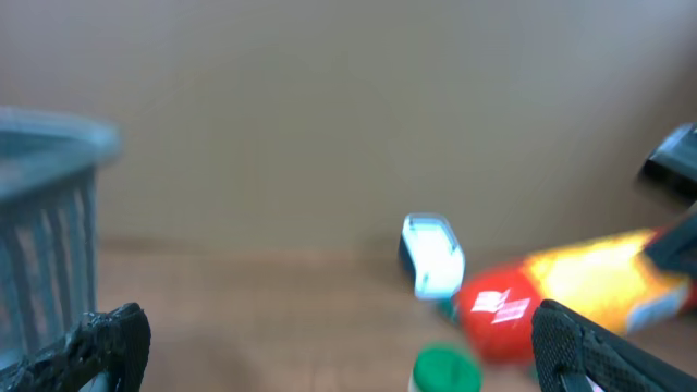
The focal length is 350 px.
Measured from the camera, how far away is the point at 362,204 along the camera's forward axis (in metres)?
0.692

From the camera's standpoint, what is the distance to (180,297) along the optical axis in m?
0.528

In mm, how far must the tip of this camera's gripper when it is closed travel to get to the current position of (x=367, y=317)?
468

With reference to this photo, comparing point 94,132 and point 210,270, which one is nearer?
point 94,132

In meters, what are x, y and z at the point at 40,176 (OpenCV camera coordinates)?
(-0.182, -0.012, 0.206)

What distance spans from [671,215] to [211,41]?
1.091m

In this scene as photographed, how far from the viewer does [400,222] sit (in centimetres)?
72.6

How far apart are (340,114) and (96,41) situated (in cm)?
37.8

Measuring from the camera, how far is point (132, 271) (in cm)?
57.3

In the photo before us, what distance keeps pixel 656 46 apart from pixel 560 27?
0.221 metres

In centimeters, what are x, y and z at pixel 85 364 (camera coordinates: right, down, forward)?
(-5.2, 3.3, 6.8)

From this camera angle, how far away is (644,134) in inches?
29.65

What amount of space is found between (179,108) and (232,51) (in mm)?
125

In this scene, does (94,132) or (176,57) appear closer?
(94,132)

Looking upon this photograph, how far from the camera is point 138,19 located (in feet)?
1.665

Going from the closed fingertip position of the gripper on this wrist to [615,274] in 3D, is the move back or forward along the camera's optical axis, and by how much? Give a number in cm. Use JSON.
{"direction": "forward", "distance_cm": 11.1}

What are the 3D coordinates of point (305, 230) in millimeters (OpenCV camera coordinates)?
(-86, 65, 691)

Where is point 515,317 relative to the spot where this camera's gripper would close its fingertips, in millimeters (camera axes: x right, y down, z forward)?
(95, 35, 105)

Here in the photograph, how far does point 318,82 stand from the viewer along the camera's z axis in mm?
588

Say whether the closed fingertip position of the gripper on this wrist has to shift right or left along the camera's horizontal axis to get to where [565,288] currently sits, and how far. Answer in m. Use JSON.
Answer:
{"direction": "right", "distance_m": 0.129}

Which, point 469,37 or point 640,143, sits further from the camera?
point 640,143

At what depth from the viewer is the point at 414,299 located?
592 millimetres

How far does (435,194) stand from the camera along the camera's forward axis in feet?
2.345

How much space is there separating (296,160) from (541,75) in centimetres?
48.4

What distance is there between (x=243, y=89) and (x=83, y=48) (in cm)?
22.9

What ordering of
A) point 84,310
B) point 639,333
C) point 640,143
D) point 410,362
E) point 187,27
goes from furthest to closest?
point 640,143 > point 639,333 > point 187,27 > point 410,362 > point 84,310

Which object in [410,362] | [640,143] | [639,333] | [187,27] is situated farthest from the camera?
[640,143]
